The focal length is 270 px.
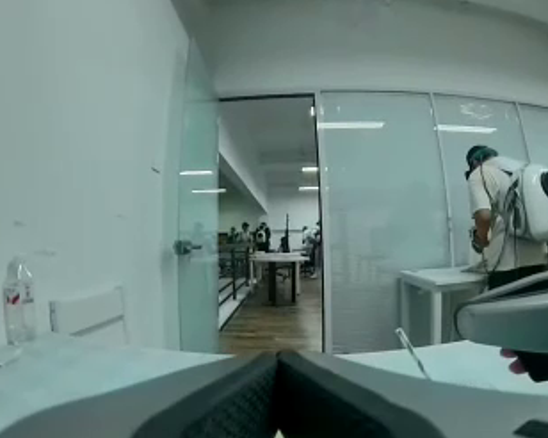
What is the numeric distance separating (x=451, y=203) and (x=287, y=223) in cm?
220.1

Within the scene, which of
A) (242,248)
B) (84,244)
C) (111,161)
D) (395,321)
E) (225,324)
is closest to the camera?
(84,244)

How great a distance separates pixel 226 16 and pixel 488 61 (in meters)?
2.689

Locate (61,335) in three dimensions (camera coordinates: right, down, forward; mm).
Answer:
(-571, 317, 580)

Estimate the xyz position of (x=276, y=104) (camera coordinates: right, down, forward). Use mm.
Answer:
(24, -1048, 2324)

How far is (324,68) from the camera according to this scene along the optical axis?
2146 mm

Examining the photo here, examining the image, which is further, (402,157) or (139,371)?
(402,157)

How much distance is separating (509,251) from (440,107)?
1482 mm

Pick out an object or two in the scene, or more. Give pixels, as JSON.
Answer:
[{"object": "straw", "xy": [408, 346]}]

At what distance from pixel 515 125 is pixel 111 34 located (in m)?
3.266

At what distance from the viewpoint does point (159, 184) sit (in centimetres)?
130.7

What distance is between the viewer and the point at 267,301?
13.007 ft

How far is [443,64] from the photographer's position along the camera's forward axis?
2.097 meters

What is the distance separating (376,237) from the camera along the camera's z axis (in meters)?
2.028

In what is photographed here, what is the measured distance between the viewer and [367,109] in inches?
83.59

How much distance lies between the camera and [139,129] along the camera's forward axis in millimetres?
1112

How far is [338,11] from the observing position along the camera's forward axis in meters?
2.162

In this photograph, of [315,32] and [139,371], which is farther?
[315,32]
